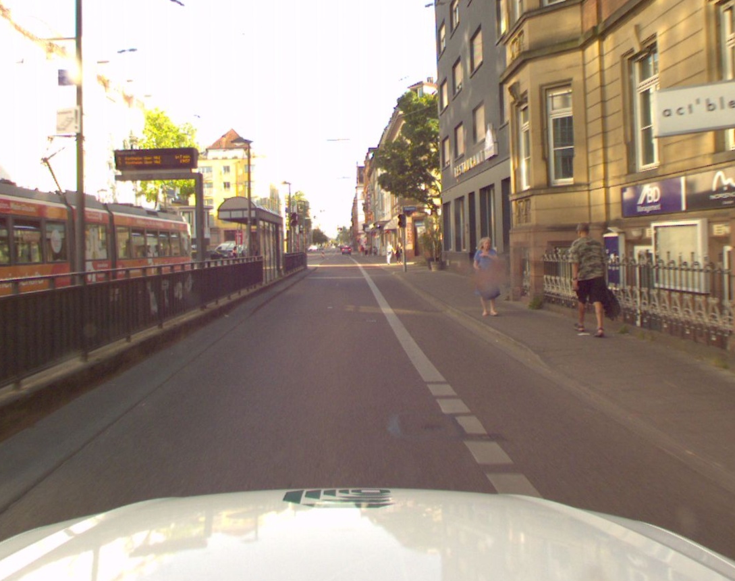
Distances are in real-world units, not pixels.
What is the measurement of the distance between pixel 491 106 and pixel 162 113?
1637 inches

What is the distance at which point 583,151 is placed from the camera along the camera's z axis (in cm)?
1382

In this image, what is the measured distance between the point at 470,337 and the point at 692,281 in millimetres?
3466

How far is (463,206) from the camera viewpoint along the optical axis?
29.6 meters

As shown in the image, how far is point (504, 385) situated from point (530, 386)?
0.95ft

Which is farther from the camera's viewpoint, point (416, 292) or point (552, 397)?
point (416, 292)

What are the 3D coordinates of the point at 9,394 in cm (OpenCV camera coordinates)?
(-288, 82, 517)

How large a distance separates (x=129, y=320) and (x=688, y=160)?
27.9 feet

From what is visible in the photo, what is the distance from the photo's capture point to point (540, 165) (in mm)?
14468

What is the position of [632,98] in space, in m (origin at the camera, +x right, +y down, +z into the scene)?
(4.89, -3.53, 12.23)

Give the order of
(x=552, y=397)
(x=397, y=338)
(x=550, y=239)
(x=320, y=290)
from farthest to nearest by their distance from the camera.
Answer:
1. (x=320, y=290)
2. (x=550, y=239)
3. (x=397, y=338)
4. (x=552, y=397)

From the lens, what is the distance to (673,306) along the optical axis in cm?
922

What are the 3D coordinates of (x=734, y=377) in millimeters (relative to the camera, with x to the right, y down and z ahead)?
(3935, 898, 7401)

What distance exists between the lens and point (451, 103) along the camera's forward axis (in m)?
29.5

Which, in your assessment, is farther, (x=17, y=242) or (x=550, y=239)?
(x=17, y=242)

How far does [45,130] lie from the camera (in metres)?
44.8

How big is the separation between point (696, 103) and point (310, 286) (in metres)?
18.6

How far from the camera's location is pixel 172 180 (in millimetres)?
12896

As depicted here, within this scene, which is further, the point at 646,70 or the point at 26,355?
the point at 646,70

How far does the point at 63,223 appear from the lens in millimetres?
18386

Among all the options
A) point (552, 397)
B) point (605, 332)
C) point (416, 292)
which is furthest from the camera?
point (416, 292)

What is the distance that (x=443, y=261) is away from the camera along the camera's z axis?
33842 mm

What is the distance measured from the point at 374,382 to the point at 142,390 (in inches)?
102
